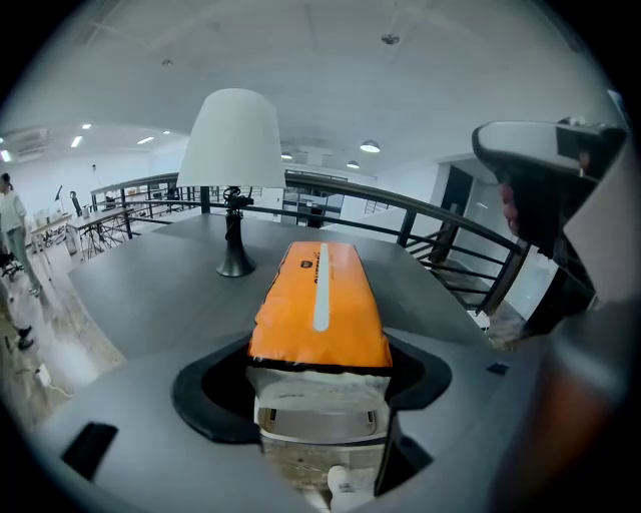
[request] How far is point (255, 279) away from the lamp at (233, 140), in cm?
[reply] 27.2 centimetres
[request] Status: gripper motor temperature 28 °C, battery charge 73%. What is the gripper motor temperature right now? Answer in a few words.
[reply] 28 °C
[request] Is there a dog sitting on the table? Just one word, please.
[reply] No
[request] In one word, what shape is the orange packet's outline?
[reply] Rectangular
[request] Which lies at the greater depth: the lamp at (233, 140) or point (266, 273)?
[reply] point (266, 273)
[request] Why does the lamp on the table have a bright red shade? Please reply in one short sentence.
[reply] The lamp's shade is actually white, not red.
